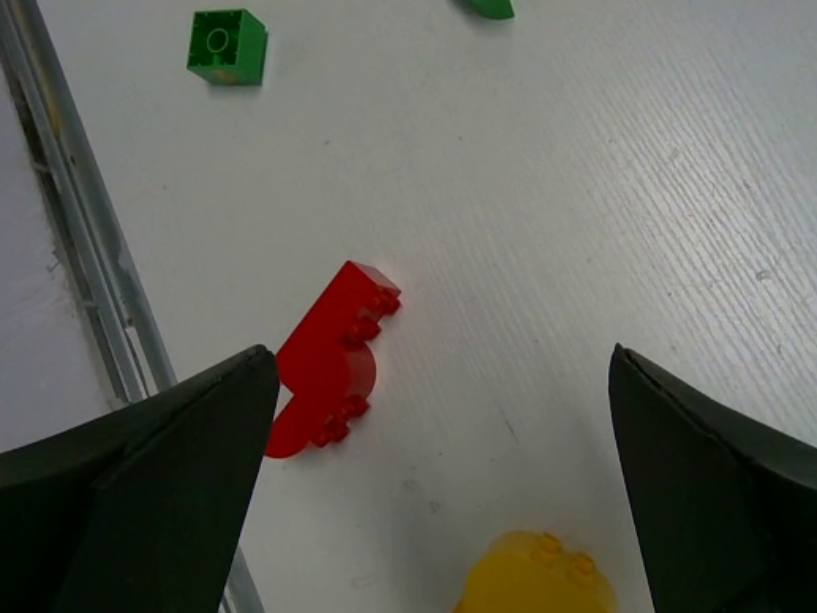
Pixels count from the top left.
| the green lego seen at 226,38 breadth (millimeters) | 38 |
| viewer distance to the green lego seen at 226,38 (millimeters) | 328 |
